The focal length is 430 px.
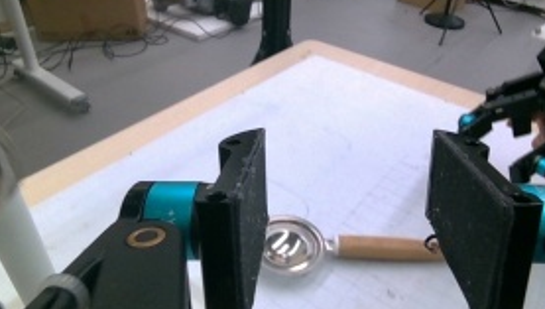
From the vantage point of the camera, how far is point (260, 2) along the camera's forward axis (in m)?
2.74

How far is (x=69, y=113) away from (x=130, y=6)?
79.0 cm

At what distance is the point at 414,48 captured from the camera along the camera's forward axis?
2.38 metres

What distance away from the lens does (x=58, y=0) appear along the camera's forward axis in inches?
85.13

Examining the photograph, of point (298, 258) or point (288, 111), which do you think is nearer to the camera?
point (298, 258)

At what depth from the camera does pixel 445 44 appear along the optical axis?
7.993 ft

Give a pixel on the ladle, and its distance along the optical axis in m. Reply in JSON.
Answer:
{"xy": [292, 243], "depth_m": 0.406}

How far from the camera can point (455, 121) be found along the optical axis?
61.0 centimetres

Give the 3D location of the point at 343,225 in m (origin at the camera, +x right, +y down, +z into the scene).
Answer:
(0.075, 0.073, 0.441)

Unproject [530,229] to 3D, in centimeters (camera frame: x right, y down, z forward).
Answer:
(4.2, 1.2, 6.6)

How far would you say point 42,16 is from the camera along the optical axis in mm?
2210

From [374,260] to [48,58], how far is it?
2.15 metres

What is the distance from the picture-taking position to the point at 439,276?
0.39 m

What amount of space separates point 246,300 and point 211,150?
0.46m

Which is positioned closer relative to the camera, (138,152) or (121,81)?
(138,152)

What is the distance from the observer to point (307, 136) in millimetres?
570

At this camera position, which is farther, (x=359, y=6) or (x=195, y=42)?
(x=359, y=6)

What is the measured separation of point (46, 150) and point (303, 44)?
3.641ft
